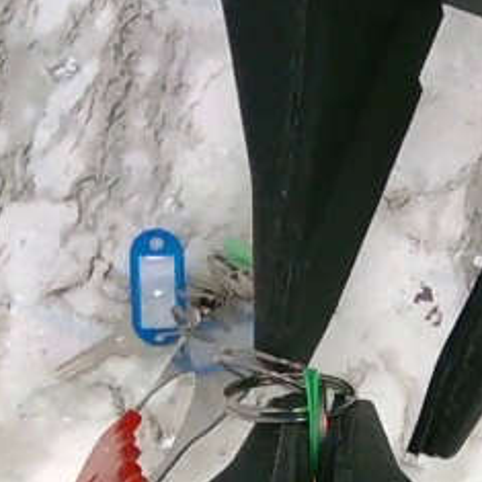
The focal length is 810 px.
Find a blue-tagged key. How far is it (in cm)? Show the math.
Location: (156, 253)
Endpoints: (157, 230), (157, 343)
Span in the image = 343 - 230 = 113 px
Actual span ≈ 4.8 cm
Depth = focal length · actual span / span in the image = 810 · 4.8 / 113 = 34.4 cm
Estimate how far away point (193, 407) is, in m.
0.348
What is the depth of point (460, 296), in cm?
38.6
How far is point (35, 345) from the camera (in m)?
0.328
